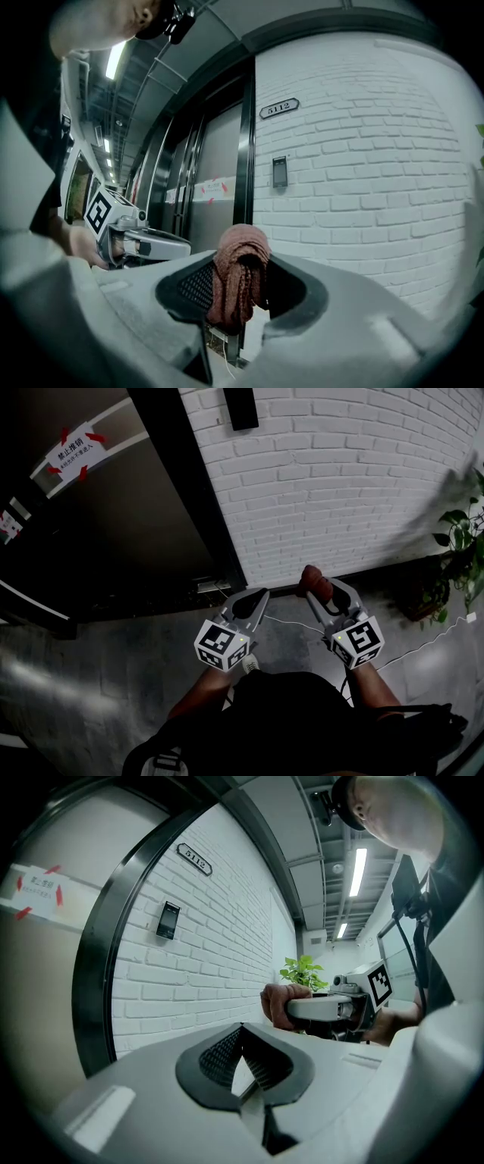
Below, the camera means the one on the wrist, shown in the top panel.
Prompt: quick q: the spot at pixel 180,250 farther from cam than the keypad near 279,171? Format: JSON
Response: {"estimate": false}

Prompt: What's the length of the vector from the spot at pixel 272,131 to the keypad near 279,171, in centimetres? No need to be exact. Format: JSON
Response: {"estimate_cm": 28}

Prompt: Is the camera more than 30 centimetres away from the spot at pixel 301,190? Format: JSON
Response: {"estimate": true}

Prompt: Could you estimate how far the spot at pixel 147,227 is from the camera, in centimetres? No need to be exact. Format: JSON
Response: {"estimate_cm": 18}

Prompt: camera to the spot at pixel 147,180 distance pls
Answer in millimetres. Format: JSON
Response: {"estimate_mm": 1749}

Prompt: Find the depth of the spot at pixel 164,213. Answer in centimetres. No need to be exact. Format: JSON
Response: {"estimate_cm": 163}

